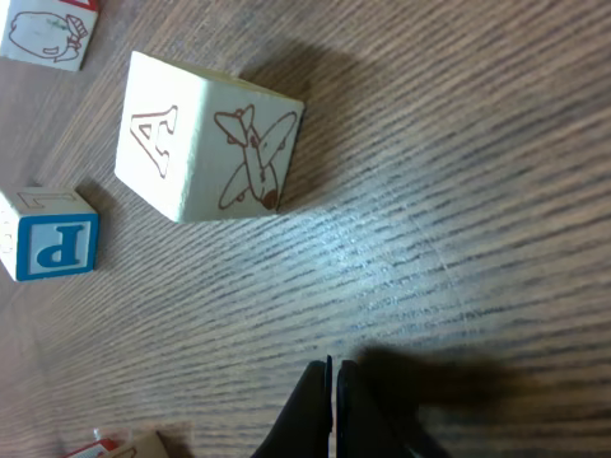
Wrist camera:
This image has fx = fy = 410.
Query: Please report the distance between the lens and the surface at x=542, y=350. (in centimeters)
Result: About 6.8 centimeters from the camera.
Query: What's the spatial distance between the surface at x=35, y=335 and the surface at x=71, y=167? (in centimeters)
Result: My estimate is 12.2 centimeters.
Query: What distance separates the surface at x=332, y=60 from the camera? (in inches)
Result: It's about 3.7 inches away.
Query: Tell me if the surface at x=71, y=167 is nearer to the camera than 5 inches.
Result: no
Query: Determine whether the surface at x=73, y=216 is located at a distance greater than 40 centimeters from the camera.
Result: no
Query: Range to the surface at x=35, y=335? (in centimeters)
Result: 25.7 centimeters, roughly.
